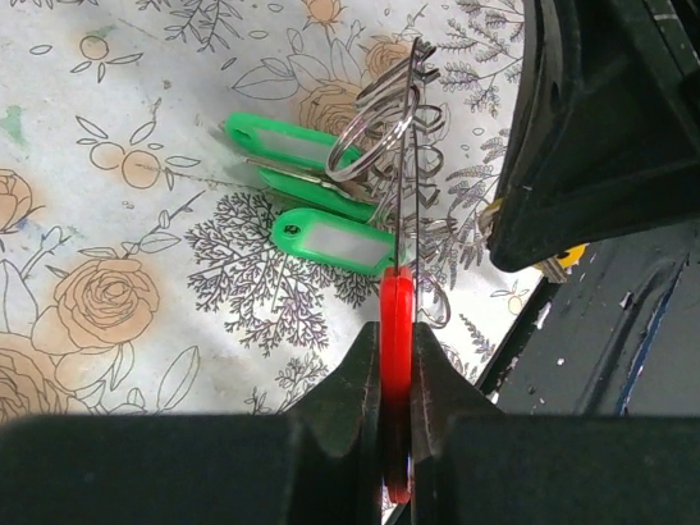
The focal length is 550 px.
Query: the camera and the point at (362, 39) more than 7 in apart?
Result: Yep.
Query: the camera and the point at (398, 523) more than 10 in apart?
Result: Nope.
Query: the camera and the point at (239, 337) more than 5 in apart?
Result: Yep.
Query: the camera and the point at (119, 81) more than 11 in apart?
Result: Nope.
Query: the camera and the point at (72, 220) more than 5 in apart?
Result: Yep.
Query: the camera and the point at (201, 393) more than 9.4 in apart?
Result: Nope.
